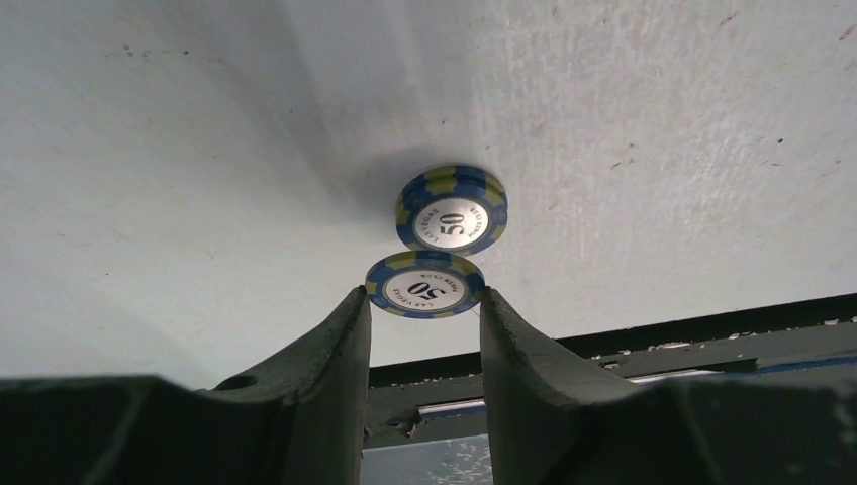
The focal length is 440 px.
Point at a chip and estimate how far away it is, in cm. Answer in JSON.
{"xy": [423, 283], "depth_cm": 13.6}
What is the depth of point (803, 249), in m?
0.194
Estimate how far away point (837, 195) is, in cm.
16.8
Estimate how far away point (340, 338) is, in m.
0.097
